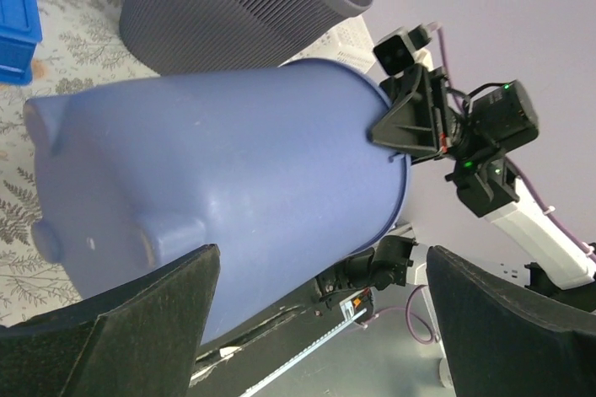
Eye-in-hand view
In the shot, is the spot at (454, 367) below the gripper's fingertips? Yes.
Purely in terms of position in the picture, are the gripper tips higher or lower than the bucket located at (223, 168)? The gripper tips are lower in the picture.
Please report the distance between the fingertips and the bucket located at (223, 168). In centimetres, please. Looks like 9.8 cm.
